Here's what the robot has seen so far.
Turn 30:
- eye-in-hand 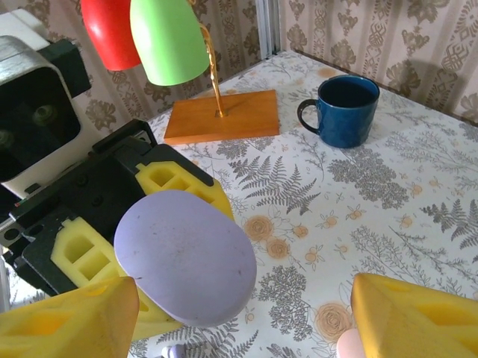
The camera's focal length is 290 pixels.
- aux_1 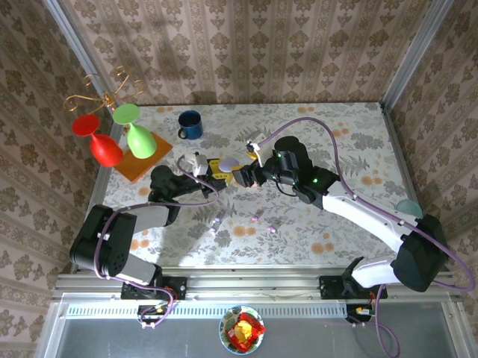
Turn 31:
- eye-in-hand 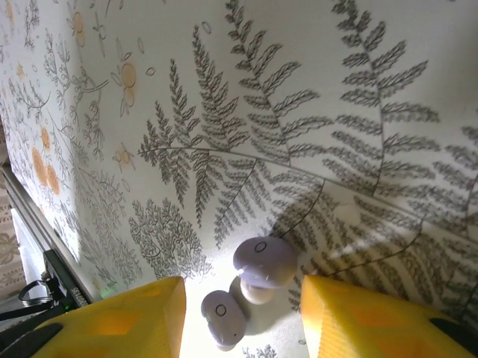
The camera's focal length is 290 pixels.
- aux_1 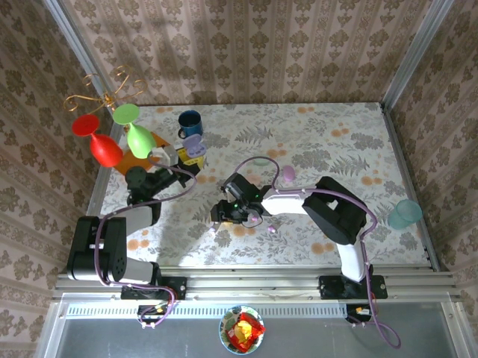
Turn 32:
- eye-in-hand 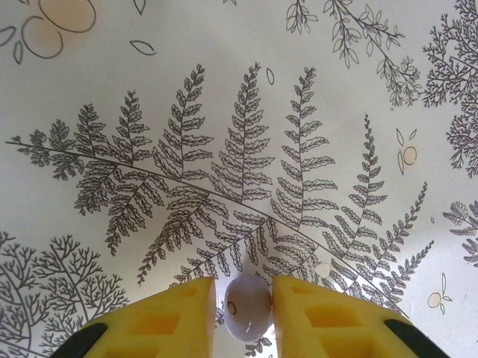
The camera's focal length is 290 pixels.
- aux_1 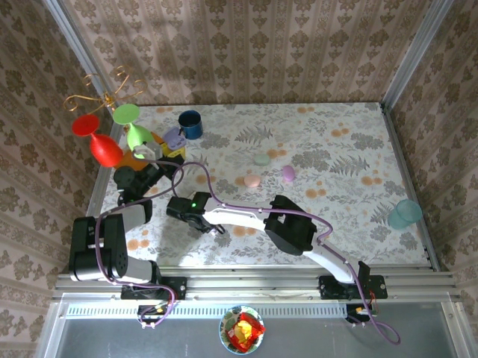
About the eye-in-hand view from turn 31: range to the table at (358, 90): 6.9 centimeters.
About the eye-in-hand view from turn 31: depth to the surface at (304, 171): 8.4 centimeters.
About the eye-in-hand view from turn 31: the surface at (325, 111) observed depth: 7.6 centimeters.
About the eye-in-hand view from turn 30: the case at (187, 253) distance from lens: 10.4 centimeters.
